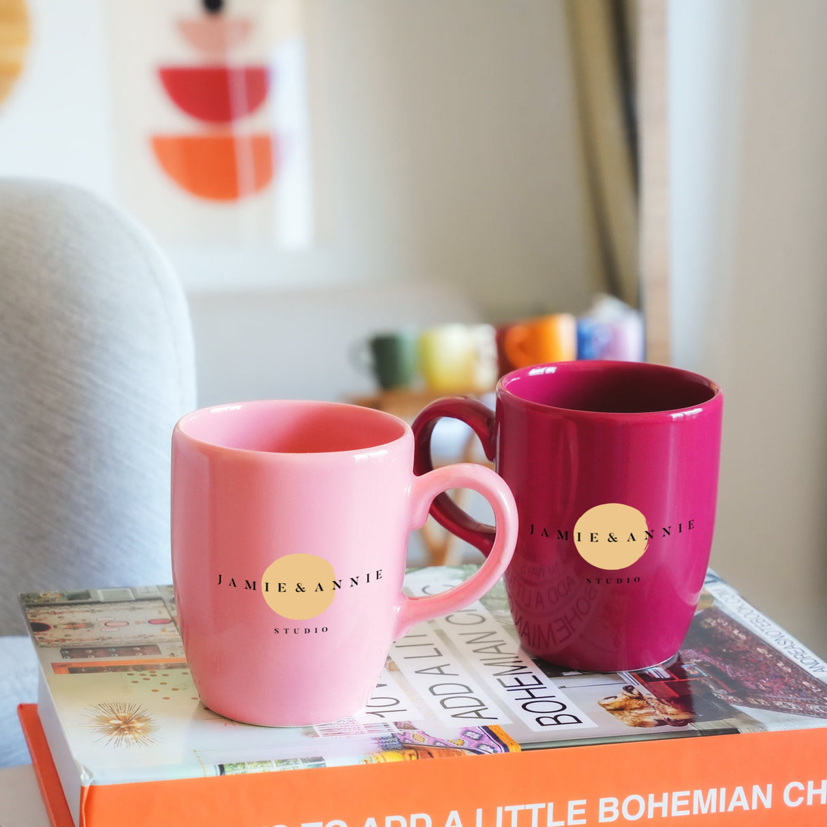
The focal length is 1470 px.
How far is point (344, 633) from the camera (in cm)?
88.5
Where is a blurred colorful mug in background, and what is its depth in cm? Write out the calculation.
Location: (539, 340)
Edge pixels: (498, 349), (576, 332)
Size in pixels = √((576 - 498)² + (349 - 332)²) = 80 px
Real size ≈ 11.6 cm
Distance = focal length × real size / size in pixels = 1470 × 11.6 / 80 = 213.2 cm
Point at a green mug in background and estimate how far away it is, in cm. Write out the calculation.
Location: (390, 358)
Edge pixels: (360, 347), (416, 369)
Size in pixels = √((416 - 360)² + (369 - 347)²) = 60 px
Real size ≈ 9.0 cm
Distance = focal length × real size / size in pixels = 1470 × 9.0 / 60 = 220.5 cm
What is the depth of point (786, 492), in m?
1.729
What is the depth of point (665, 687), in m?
0.923
